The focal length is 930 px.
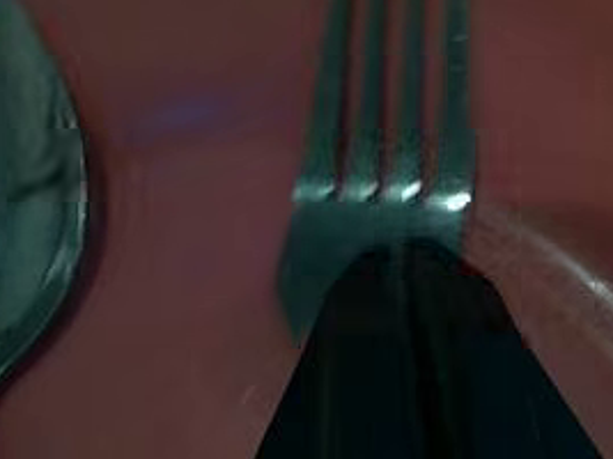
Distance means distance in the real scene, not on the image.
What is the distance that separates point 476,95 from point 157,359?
51 mm

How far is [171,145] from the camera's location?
4.87 inches

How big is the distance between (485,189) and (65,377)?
0.184 ft

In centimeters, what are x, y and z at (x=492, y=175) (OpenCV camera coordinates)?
(2.3, -0.7, 11.7)

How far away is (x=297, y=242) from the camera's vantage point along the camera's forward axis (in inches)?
4.51

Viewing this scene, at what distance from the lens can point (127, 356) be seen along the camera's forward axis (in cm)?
11.5

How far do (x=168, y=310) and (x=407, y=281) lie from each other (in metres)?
0.044

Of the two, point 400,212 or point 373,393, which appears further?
point 400,212

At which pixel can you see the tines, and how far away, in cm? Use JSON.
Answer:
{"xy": [389, 109], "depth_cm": 11.8}

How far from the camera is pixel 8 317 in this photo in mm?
113

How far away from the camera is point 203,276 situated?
0.118 meters

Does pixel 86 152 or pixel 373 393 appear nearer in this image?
pixel 373 393

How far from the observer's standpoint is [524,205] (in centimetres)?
12.6

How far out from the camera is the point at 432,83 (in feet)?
0.383

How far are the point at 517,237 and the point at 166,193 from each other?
0.154ft

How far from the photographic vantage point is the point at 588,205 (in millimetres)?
122

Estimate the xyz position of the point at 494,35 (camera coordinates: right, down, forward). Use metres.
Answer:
(0.024, -0.024, 0.115)

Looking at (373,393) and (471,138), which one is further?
(471,138)
